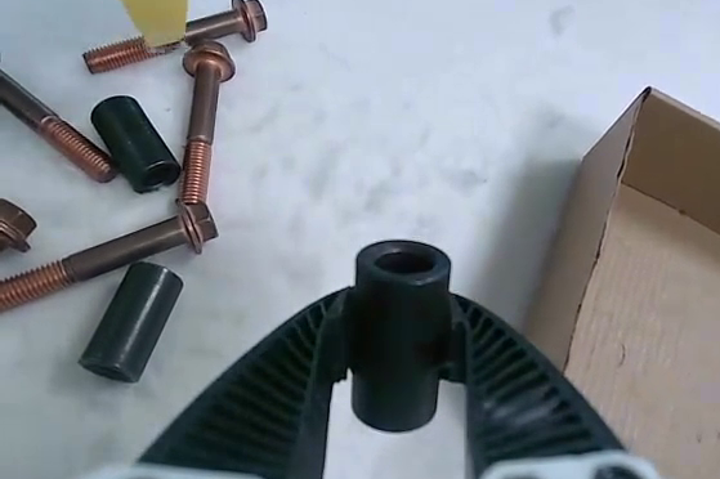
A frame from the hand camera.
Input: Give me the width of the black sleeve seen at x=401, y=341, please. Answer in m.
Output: 0.022m wide.
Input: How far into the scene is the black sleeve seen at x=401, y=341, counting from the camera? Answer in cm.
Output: 11.6cm or so.
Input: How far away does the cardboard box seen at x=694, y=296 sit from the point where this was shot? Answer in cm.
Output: That's 25.2cm.
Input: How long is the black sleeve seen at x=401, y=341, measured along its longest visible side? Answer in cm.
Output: I'd guess 4.0cm.
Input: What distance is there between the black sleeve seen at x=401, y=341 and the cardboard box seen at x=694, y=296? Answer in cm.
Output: ~18.3cm
